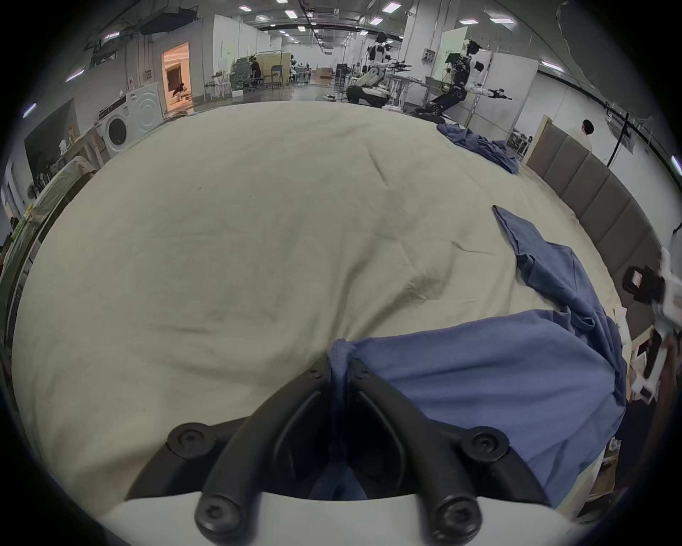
does the point at column 515, row 320 sit further than 0.2m away from the lens
Options: Yes | No
No
So how far is the point at column 191, row 273 from the point at column 515, row 320?
Options: 0.126m | 0.065m | 0.245m | 0.476m
0.245m
nearer the camera? the point at column 229, row 226 or the point at column 256, row 289
Options: the point at column 256, row 289 | the point at column 229, row 226
the point at column 256, row 289
